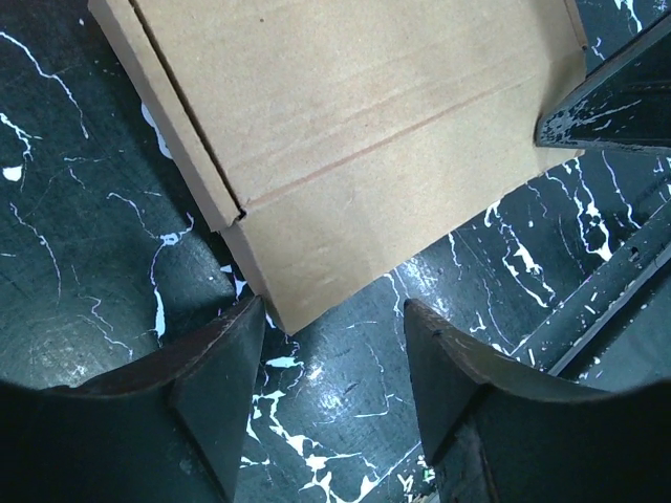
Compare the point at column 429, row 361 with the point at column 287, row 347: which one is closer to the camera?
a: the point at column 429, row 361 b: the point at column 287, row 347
a: the point at column 429, row 361
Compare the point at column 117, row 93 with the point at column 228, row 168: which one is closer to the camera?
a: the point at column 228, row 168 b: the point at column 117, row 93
a: the point at column 228, row 168
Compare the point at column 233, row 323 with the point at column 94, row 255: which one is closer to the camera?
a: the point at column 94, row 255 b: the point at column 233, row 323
b: the point at column 233, row 323
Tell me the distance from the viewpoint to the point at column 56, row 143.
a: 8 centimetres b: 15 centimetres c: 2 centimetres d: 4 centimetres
b: 15 centimetres
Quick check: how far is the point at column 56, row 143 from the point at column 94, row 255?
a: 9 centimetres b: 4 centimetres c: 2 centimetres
b: 4 centimetres
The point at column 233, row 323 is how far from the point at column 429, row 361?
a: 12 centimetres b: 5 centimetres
b: 5 centimetres
